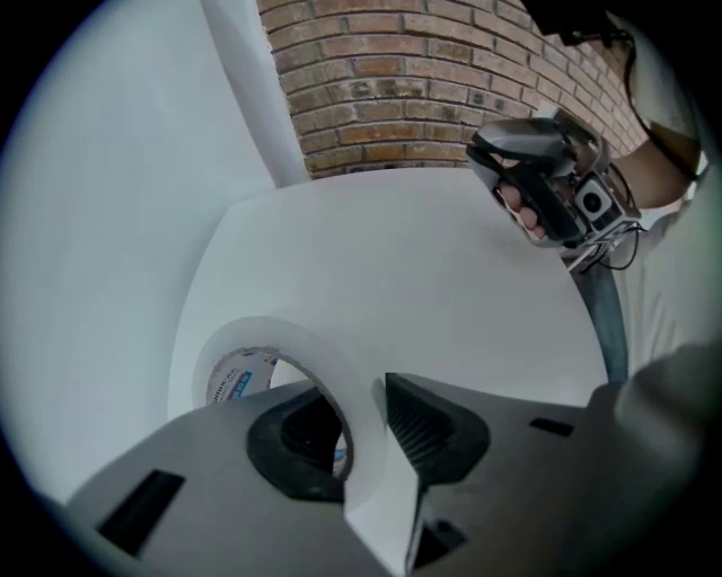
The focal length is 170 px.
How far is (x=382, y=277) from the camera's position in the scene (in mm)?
196

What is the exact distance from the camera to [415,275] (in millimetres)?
194

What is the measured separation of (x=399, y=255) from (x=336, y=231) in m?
0.098

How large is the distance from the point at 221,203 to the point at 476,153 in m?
0.481

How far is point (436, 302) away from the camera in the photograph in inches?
6.93

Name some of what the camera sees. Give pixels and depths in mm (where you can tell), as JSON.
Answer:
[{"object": "brick wall", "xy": [429, 80]}, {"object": "white table", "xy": [440, 260], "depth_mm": 200}]

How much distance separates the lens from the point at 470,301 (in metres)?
0.172

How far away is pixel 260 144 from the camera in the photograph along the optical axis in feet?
0.804

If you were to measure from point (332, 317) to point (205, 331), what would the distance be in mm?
183

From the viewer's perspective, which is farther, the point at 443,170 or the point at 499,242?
the point at 443,170

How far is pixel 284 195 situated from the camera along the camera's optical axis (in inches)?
11.88

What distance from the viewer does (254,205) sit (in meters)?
0.300

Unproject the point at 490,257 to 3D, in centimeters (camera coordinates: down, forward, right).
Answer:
(-4.4, 19.6, 17.4)

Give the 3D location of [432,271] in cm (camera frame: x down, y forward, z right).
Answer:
(-2.3, 19.5, 8.5)

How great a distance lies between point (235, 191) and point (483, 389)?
54.5cm

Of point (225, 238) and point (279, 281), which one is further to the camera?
point (225, 238)

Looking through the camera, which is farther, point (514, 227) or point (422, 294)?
point (514, 227)

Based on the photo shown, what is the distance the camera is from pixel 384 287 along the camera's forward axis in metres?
0.190
